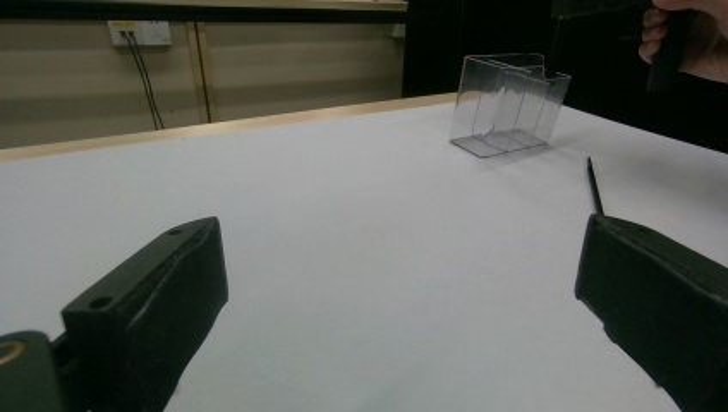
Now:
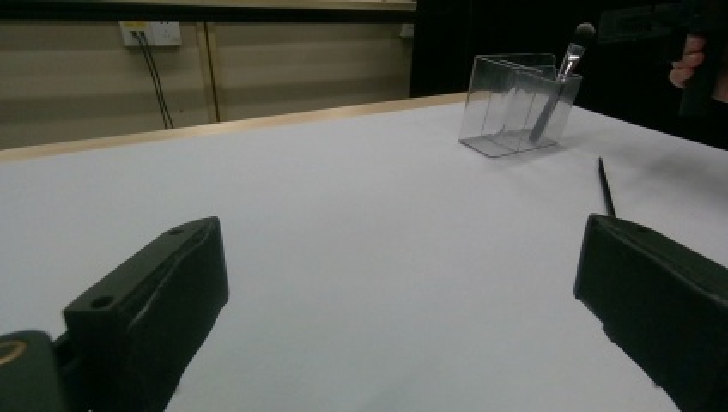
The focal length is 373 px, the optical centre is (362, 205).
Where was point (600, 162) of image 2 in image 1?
[589, 161]
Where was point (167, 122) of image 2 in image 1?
[157, 123]
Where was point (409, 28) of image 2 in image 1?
[401, 28]
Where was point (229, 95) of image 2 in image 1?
[220, 95]
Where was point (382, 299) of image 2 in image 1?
[371, 300]
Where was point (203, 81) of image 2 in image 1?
[194, 81]
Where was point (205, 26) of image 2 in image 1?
[195, 26]
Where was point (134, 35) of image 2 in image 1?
[123, 35]
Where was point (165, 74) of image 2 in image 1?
[155, 75]
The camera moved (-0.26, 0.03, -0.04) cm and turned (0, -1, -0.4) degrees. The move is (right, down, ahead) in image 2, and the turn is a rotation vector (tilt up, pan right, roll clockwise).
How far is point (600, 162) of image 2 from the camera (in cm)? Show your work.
Match in image 1: (589, 161)
Lens distortion: small
With the camera's turn undone = (589, 161) rotated by (0, 1, 0.4) degrees = (598, 162)
Disparity in x = 598 - 600 = -2 px, too small to triangulate
Depth by eye ~ 42.1 cm
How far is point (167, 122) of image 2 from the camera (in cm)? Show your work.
Match in image 1: (157, 123)
Lens distortion: small
With the camera's turn undone = (157, 123) rotated by (0, 1, 0.4) degrees = (166, 122)
Disparity in x = 166 - 167 = -1 px, too small to triangulate
Depth by eye ~ 137.3 cm
